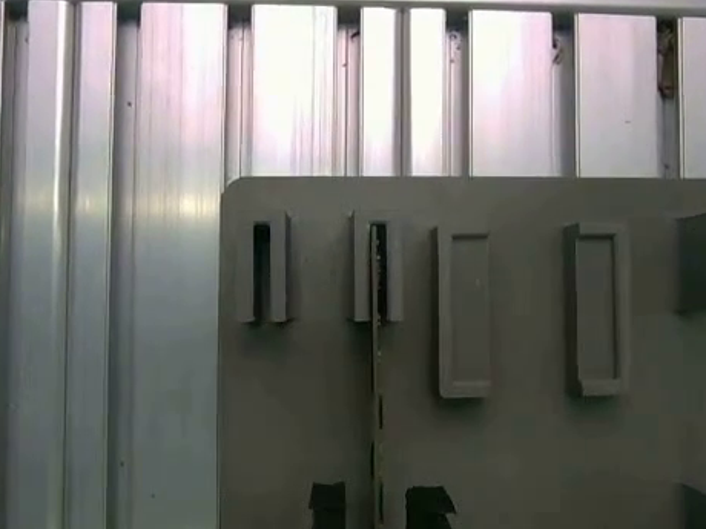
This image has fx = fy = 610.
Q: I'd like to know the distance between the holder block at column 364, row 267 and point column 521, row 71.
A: approximately 0.097 meters
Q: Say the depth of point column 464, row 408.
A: approximately 0.209 meters
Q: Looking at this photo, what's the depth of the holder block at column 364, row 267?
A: approximately 0.197 meters
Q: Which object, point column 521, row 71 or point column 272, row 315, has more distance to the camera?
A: point column 521, row 71
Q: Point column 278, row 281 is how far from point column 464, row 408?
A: approximately 0.078 meters
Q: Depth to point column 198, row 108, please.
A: approximately 0.218 meters
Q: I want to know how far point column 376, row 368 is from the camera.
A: approximately 0.198 meters
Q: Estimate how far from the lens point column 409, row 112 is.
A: approximately 0.223 meters
